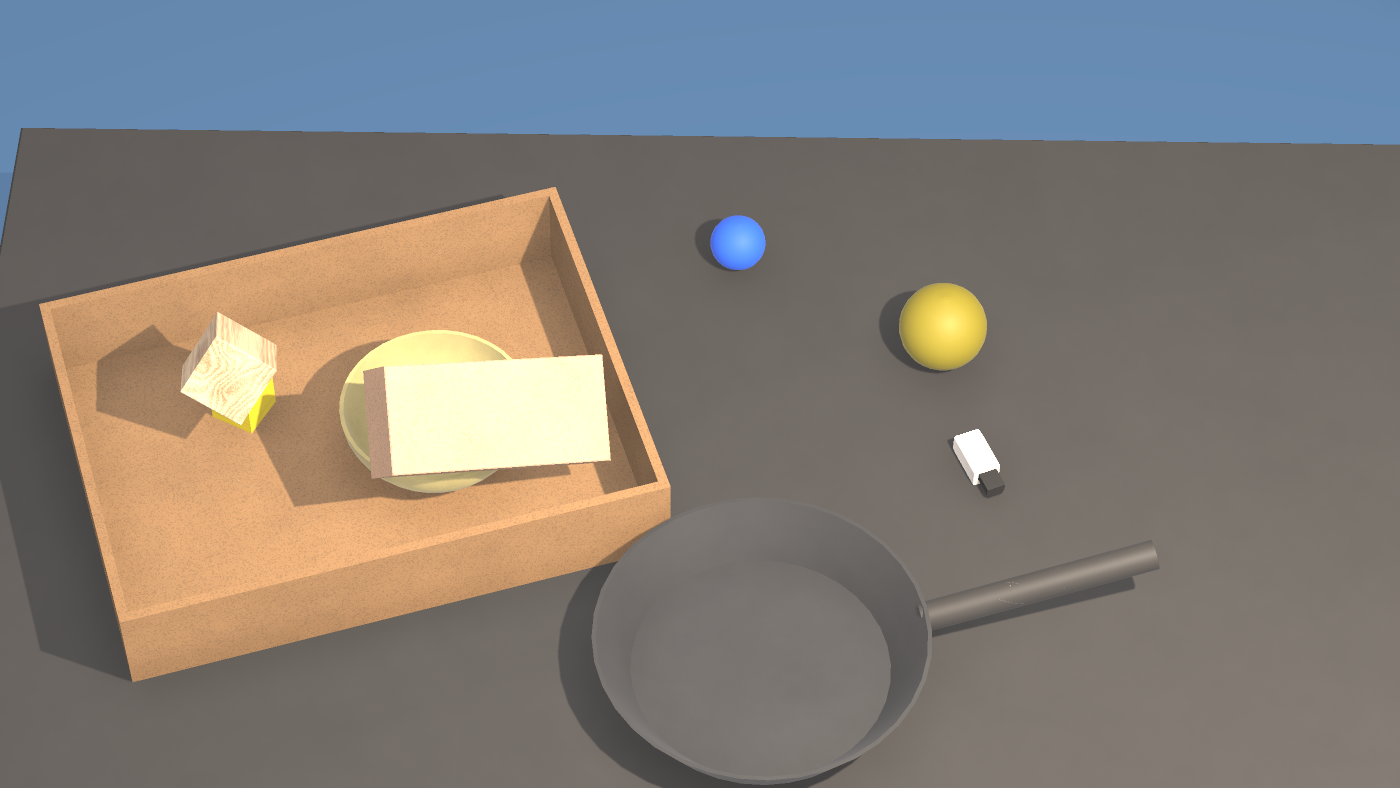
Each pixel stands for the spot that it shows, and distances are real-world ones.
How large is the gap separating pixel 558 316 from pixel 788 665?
0.365 m

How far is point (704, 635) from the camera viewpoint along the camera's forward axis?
8.032ft

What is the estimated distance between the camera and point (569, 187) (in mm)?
2717

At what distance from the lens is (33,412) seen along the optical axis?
2572 mm

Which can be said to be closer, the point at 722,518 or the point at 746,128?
the point at 722,518

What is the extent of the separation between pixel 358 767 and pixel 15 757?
0.788 ft

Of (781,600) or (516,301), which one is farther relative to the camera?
(516,301)

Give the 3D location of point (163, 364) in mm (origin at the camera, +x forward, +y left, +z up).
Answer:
(2598, 409, 22)

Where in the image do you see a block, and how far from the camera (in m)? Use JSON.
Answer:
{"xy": [229, 368], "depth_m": 2.471}

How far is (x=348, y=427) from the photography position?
2.515 m

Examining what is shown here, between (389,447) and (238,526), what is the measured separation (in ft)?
0.556

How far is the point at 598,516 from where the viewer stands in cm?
244.2

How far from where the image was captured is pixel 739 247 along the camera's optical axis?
263.4cm

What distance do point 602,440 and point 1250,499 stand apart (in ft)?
1.592

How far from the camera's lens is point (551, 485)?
8.303ft

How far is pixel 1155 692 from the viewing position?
2426 mm

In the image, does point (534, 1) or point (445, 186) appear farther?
point (534, 1)

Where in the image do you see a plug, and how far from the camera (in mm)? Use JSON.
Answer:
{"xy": [979, 462], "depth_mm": 2531}

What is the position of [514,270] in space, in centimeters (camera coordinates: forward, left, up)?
(265.9, 14.5, 9.6)
